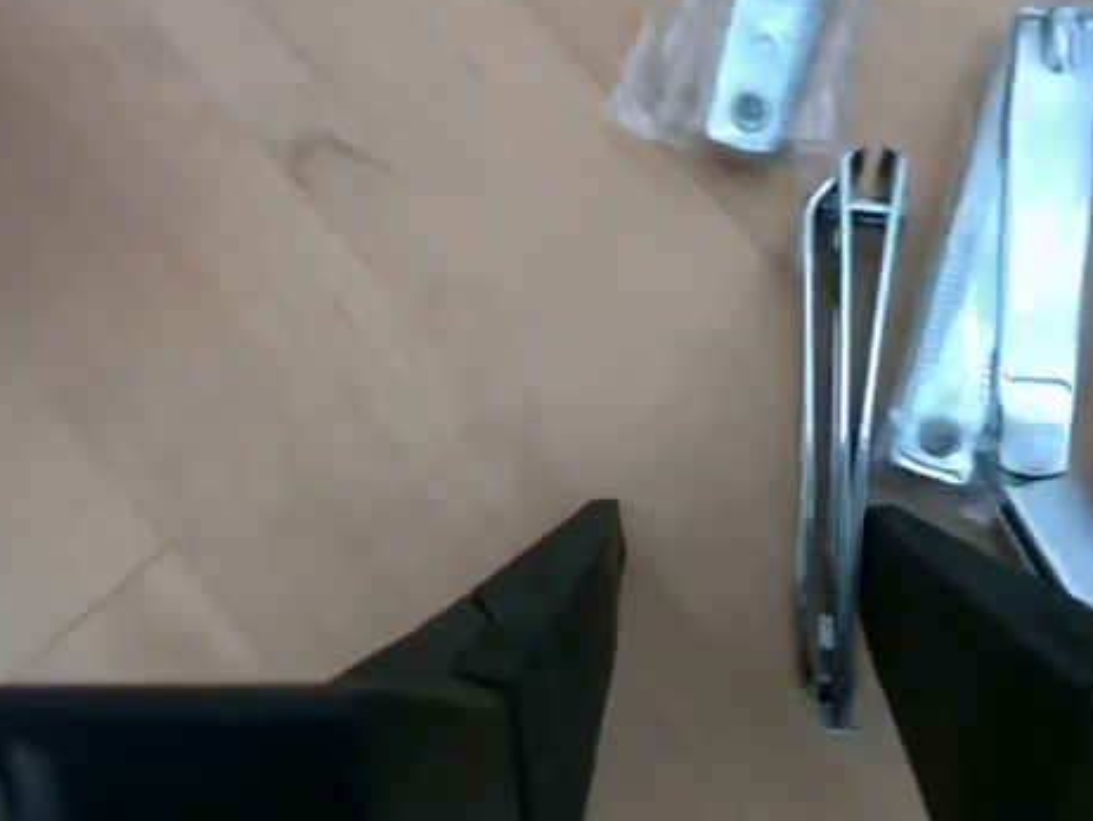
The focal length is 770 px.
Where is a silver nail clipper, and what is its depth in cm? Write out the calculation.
Position in the image: (857, 207)
Endpoints: (802, 681), (862, 152)
Size in pixels = sqrt((862 - 802)**2 + (681 - 152)**2) = 532 px
Physical size ~ 8.2 cm
Distance = focal length * physical size / size in pixels = 770 * 8.2 / 532 = 11.9 cm
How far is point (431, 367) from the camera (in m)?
0.115
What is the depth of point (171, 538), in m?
0.107
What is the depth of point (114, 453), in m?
0.109
